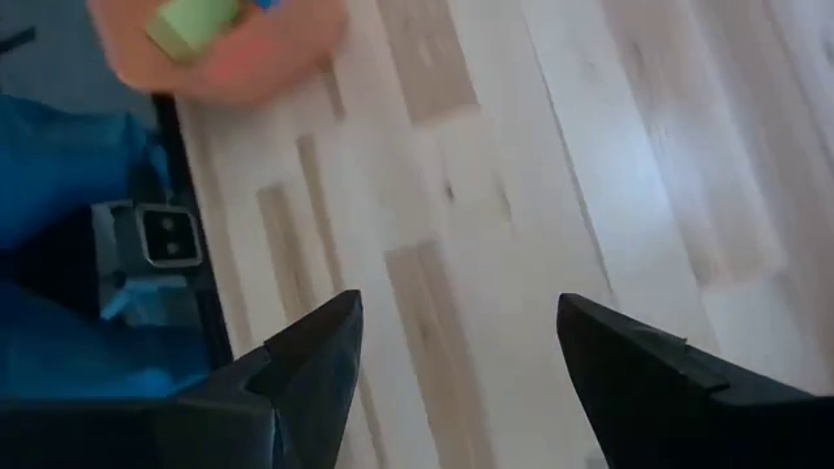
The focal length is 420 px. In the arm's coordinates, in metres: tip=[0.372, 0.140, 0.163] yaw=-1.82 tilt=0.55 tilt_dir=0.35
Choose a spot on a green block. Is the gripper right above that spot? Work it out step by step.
Green block: at (189, 21)
Going straight down, the gripper lands at: (525, 289)
Offset right in the picture ~ -0.210 m
Offset up in the picture ~ 0.179 m
Picture right, in the arm's axes = (cos(yaw), sin(yaw)) = (cos(-1.82), sin(-1.82)) = (-0.247, -0.969)
Picture up, in the arm's axes = (-sin(yaw), cos(yaw)) = (0.969, -0.247)
Move = offset right * picture right + offset up * picture up = -0.210 * (-0.247, -0.969) + 0.179 * (0.969, -0.247) = (0.225, 0.159) m
New position = tip + move = (0.372, 0.140) + (0.225, 0.159) = (0.597, 0.299) m
Distance to move = sqrt(0.225**2 + 0.159**2) = 0.276 m
Lined up (within 0.02 m)? 0.276 >= 0.02, so no
